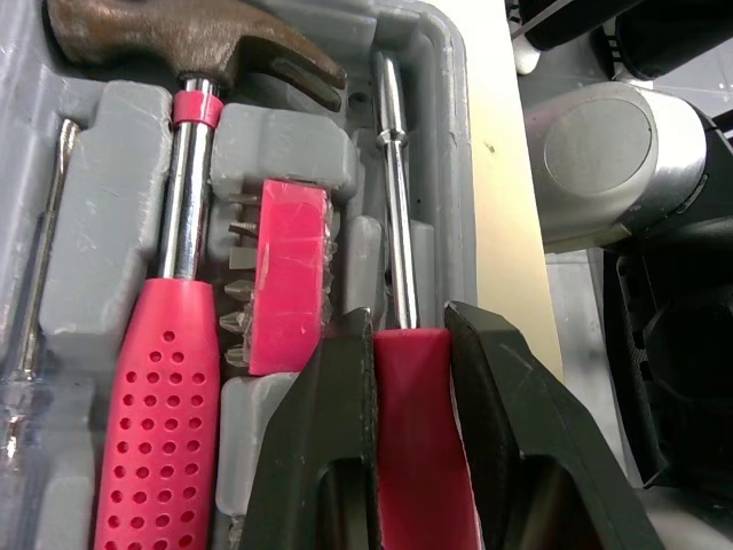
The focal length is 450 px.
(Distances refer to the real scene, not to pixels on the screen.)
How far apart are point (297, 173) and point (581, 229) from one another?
0.654ft

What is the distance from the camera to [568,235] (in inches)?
10.33

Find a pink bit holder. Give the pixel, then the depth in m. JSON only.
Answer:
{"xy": [288, 268], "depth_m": 0.104}

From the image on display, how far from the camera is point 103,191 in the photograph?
10.1 cm

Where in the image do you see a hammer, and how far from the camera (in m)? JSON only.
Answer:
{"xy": [189, 230], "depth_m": 0.104}

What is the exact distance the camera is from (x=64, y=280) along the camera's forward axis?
3.76 inches

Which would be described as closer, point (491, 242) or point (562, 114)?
point (491, 242)

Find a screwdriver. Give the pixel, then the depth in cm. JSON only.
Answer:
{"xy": [392, 173], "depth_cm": 11.6}

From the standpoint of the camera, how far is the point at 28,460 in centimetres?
9.0

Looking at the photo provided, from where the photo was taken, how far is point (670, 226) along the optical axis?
0.769 ft

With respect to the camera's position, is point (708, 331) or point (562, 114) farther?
point (562, 114)

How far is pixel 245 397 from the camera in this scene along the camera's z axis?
0.097m

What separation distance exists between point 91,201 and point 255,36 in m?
0.059

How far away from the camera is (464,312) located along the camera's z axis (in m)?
0.092

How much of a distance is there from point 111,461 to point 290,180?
0.071 metres

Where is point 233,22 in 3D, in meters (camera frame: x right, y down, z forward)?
(-0.035, -0.067, 0.116)

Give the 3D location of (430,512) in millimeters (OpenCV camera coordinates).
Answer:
(11, 43, 82)

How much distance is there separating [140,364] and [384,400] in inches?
2.02

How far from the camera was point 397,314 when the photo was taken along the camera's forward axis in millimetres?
107

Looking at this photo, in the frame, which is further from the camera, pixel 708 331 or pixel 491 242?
pixel 708 331
